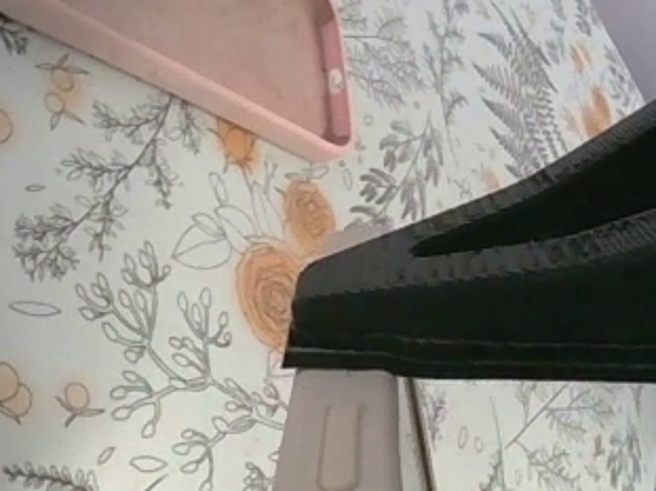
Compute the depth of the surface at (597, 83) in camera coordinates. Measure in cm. 65.8 cm
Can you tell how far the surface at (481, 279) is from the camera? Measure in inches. 3.7 in
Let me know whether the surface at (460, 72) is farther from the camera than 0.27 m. yes
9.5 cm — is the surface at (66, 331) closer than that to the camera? no
